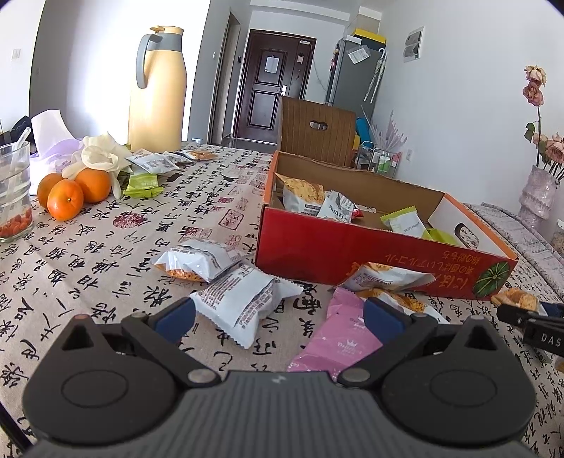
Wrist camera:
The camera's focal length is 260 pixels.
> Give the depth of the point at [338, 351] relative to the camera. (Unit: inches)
approx. 6 inches
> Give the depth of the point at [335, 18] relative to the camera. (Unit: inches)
approx. 129 inches
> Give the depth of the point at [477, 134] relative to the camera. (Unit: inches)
approx. 41 inches
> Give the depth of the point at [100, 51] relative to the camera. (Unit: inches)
approx. 77 inches
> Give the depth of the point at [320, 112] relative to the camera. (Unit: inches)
approx. 46 inches
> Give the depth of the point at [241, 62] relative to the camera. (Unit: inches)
approx. 152 inches
